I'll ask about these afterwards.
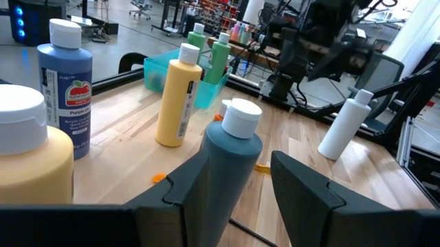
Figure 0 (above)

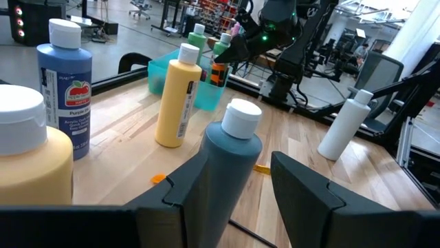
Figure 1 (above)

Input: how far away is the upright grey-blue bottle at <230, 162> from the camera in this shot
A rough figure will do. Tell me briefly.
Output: It's about 7 inches away.
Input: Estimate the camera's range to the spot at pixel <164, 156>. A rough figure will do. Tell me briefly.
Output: 15 inches from the camera.
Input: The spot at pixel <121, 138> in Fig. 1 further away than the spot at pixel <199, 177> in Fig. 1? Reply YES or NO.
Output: YES
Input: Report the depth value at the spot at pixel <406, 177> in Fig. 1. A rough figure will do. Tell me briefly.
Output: That's 24 inches.
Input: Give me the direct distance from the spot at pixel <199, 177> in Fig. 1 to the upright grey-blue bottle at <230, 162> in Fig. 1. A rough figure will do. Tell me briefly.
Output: That's roughly 4 inches.
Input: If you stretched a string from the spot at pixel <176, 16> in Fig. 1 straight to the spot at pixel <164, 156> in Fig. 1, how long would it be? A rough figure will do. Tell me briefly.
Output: My estimate is 173 inches.
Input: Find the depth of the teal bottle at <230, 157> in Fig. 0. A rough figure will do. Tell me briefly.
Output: Somewhere near 7 inches.
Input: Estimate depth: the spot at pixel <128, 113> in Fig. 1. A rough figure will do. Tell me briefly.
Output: The depth is 18 inches.
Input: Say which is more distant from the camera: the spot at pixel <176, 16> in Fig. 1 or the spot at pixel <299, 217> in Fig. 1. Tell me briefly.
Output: The spot at pixel <176, 16> in Fig. 1 is the farther one.
